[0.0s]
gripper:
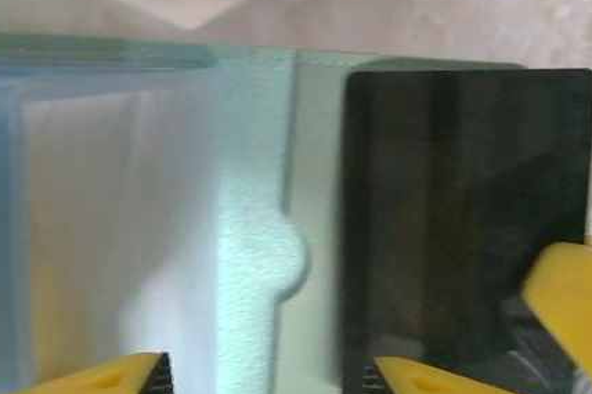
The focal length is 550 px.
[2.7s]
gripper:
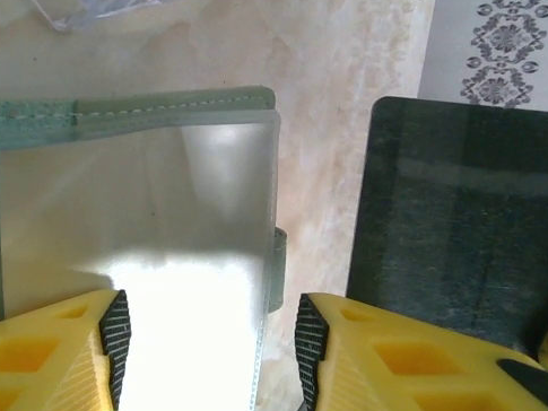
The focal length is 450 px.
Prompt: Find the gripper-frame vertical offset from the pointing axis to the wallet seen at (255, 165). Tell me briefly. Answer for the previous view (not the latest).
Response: 1.4 cm up relative to the gripper axis.

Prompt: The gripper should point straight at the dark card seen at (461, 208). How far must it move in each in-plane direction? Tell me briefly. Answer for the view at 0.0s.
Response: Roughly 4.5 cm right and 1.1 cm up.

